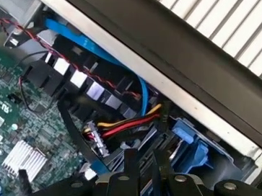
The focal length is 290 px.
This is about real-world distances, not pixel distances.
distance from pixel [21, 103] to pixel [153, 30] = 9.5 in
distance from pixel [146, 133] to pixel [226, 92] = 3.2 in
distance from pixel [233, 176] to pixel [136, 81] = 4.5 in
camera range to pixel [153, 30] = 7.4 in
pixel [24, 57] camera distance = 13.4 in
